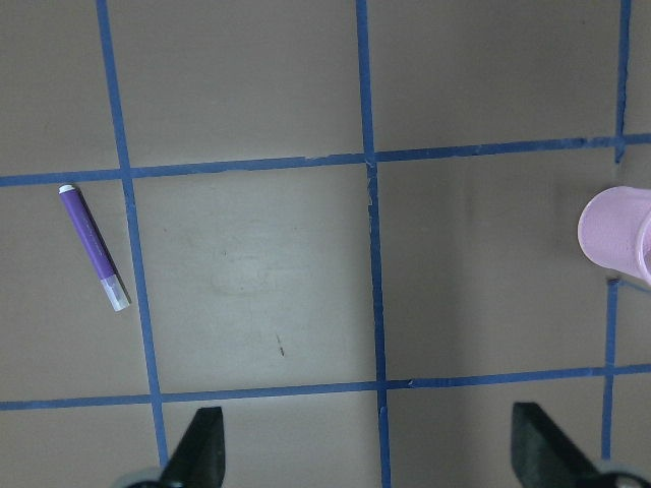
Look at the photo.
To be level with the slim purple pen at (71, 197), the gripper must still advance 30.7 cm.
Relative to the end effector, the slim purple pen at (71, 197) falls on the left.
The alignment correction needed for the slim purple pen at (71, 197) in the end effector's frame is 26.5 cm left and 7.0 cm up.
